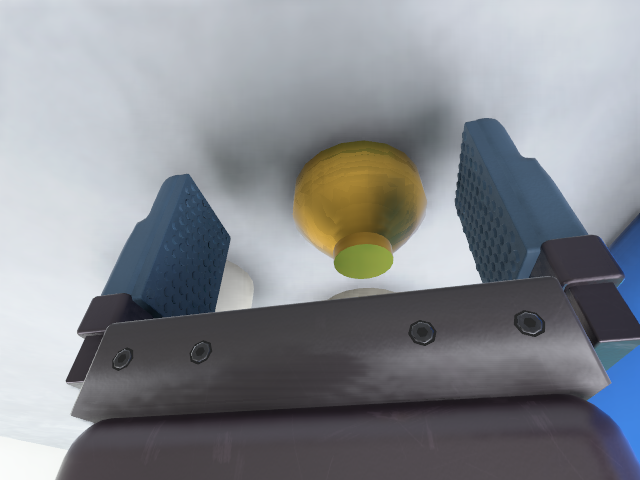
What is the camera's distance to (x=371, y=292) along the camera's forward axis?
22.5 centimetres

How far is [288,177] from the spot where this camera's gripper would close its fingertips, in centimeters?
3.2

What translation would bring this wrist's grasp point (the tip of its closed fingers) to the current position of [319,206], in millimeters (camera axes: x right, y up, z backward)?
(-3, -6, -7)

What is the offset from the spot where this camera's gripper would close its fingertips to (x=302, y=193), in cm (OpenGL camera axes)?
(-1.0, 0.0, -1.2)

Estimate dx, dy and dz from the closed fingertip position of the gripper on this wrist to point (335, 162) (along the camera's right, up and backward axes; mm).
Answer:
(3, 11, -5)

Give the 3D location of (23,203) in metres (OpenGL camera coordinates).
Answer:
(-0.146, 0.018, -0.168)

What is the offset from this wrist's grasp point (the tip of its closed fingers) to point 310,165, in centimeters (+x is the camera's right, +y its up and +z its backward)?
(-0.7, 1.2, -1.5)

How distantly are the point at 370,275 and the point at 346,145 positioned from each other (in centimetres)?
5.5

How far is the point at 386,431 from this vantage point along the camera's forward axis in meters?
0.052

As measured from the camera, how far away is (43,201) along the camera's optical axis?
0.167 metres

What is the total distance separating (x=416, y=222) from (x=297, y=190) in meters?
0.053

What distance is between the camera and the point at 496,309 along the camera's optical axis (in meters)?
0.061

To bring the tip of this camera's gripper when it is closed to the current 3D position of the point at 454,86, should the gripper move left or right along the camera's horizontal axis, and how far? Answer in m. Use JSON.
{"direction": "right", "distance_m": 0.045}

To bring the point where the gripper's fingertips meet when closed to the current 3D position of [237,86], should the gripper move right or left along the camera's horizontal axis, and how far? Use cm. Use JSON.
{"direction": "left", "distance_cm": 3.3}

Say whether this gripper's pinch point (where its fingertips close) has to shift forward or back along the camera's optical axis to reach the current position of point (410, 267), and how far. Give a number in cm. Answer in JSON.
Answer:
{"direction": "forward", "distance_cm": 7.9}

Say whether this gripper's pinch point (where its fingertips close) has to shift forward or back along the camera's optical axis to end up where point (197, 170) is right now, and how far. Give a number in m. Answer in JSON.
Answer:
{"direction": "forward", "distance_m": 0.022}

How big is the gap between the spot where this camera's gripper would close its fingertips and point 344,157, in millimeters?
15

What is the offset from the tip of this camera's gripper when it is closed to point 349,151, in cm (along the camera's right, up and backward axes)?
(0.9, 1.6, -0.6)

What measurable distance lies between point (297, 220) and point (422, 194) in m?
0.055

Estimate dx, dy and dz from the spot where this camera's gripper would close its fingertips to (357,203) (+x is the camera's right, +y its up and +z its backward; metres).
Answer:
(0.011, -0.005, -0.001)
